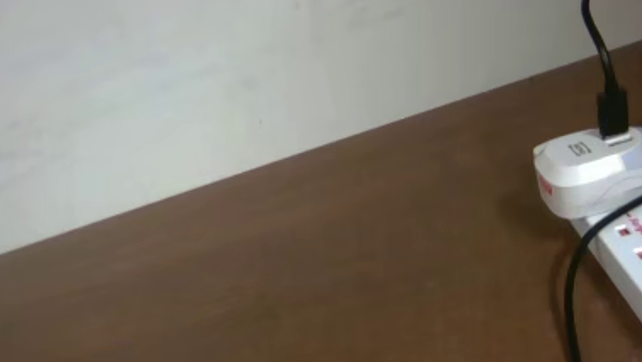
sensor-to-pixel (588, 152) distance (inches) = 13.4
depth to pixel (345, 347) (inches) = 13.7
pixel (512, 39) depth value (inches) = 23.2
closer: pixel (323, 145) or pixel (433, 203) = pixel (433, 203)
